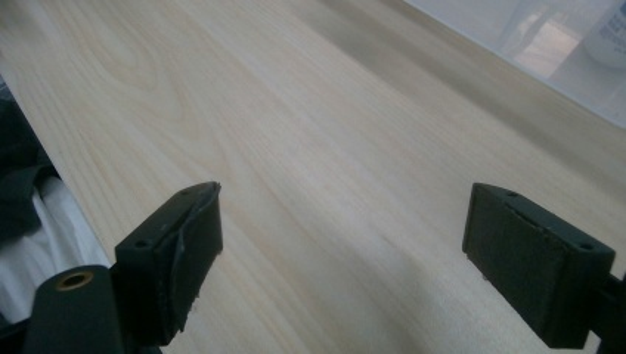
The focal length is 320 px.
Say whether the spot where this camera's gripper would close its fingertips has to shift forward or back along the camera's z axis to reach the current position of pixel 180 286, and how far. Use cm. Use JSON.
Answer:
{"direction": "back", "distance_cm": 4.3}

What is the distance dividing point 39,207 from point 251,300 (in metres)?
0.19

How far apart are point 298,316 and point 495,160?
113 mm

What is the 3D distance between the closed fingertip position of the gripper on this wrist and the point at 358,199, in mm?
35

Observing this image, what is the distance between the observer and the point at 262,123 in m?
0.17

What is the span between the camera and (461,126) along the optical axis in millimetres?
158

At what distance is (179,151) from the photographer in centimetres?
16.2

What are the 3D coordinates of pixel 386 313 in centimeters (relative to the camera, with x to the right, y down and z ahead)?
(2.9, 5.3, 12.5)

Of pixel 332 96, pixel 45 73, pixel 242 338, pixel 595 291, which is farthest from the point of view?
pixel 45 73

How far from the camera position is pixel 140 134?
0.551 ft

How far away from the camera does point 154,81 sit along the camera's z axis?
0.18 meters

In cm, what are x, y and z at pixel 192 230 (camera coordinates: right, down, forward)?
(-2.8, 1.3, 7.5)

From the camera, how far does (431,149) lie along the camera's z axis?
0.15 metres

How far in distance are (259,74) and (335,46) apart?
0.05m

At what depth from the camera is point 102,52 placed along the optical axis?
0.645ft

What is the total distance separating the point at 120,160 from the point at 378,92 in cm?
13.8

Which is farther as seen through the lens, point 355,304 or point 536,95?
point 536,95

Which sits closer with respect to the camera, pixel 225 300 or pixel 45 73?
pixel 225 300

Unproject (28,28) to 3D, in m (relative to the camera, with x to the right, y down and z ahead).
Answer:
(-0.187, -0.097, 0.210)

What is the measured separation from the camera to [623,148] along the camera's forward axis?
14.8 centimetres

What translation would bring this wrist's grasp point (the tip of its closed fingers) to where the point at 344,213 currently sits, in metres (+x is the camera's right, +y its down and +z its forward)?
(0.006, 0.010, 0.031)

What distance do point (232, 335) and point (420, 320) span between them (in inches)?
2.87

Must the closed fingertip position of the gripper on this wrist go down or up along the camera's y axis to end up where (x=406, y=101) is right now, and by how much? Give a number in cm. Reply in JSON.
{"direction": "up", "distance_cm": 4.6}

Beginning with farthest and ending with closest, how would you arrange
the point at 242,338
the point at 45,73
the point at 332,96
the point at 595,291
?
the point at 45,73
the point at 332,96
the point at 242,338
the point at 595,291

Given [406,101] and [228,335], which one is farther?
[406,101]

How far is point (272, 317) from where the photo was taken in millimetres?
126
